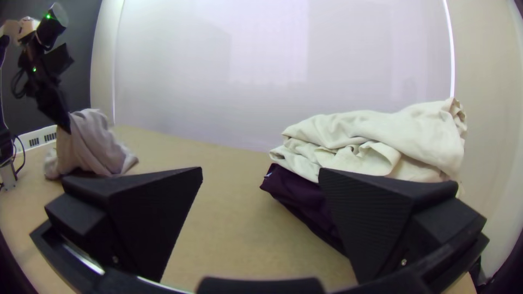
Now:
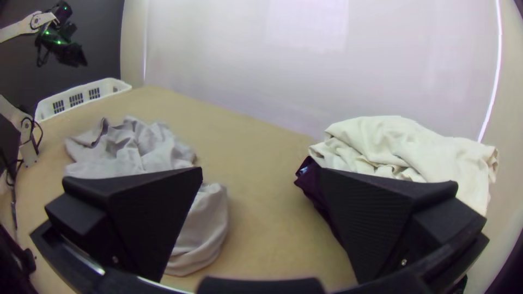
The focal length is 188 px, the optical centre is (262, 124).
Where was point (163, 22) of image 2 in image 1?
[129, 61]
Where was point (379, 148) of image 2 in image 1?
[335, 136]
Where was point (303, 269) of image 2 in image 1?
[284, 267]
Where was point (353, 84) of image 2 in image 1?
[310, 97]
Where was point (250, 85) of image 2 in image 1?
[214, 114]
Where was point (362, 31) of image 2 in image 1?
[311, 46]
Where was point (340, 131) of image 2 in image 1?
[295, 130]
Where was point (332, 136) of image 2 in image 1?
[289, 138]
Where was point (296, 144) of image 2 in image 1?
[262, 160]
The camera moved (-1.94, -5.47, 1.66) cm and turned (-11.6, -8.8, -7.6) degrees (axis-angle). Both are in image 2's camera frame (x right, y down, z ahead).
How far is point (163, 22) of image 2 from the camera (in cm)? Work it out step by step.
In image 1: (129, 61)
Lens distortion: too large to triangulate
Depth by eye ≈ 87.2 cm
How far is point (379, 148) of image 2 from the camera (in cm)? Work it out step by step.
In image 1: (335, 136)
Lens distortion: too large to triangulate
Depth by eye ≈ 24.0 cm
